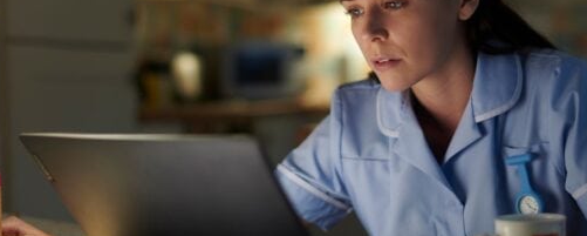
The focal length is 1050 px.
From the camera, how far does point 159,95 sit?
4.60m

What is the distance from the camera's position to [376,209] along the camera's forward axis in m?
1.41

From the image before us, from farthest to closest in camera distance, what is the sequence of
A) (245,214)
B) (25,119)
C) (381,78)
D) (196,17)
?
(196,17), (25,119), (381,78), (245,214)

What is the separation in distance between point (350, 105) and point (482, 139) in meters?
0.21

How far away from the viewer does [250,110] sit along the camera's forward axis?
14.5 feet

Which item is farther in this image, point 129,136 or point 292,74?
point 292,74

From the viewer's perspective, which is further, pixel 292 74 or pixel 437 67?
pixel 292 74

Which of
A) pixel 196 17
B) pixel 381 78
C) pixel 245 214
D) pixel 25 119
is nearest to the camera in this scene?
pixel 245 214

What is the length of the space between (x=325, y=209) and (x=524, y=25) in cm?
37

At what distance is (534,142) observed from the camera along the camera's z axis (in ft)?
4.36

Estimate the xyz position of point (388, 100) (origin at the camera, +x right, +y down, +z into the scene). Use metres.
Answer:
(0.13, -0.02, 1.43)

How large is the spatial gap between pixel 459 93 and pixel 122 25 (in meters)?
2.24

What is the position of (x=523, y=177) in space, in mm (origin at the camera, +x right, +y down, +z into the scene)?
(273, 71, 1273)

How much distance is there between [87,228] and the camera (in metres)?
1.05

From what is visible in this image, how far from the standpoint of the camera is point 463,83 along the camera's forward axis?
4.67 feet

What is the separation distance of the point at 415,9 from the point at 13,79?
1906 millimetres

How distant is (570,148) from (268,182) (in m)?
0.60

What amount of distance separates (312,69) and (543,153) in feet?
15.6

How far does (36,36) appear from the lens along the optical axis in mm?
3065

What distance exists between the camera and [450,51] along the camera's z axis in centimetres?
139

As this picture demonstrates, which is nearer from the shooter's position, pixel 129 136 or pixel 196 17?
pixel 129 136

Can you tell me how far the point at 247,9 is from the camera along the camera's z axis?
19.2 ft

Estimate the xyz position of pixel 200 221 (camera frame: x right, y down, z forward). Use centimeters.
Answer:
(-8, 9, 87)
